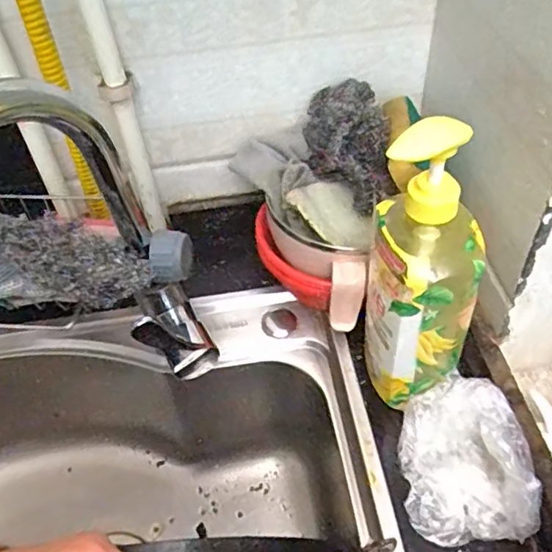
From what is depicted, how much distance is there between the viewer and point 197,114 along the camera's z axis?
0.586 m

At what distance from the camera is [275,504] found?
0.654m

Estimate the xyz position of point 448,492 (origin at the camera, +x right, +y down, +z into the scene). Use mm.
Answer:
(139, 174, 453)

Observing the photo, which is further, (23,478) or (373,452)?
(23,478)

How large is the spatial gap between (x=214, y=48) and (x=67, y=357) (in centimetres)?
35.8

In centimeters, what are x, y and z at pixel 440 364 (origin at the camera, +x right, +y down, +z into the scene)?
(13.5, 7.3, 46.6)

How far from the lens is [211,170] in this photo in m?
0.633

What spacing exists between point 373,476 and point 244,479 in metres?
0.246

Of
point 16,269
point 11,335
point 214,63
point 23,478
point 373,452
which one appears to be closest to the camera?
point 16,269

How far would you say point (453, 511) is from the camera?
44.4cm

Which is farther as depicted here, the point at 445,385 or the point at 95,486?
the point at 95,486

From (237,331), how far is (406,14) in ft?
1.152

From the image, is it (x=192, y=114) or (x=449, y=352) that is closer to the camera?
(x=449, y=352)

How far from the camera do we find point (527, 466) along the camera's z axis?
1.375 feet

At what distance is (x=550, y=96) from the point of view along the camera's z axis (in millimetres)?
359

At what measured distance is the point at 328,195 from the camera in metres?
0.571

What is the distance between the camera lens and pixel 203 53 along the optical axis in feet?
1.760

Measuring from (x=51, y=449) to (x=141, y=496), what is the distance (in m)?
0.128

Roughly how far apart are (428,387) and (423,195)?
7.31 inches

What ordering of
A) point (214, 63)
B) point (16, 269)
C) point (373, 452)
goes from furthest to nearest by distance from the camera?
point (214, 63) → point (373, 452) → point (16, 269)

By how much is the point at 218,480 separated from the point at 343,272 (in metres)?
0.328

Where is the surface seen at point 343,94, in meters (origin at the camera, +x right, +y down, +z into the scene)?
(0.064, -0.174, 0.541)

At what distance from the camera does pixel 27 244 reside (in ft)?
1.440
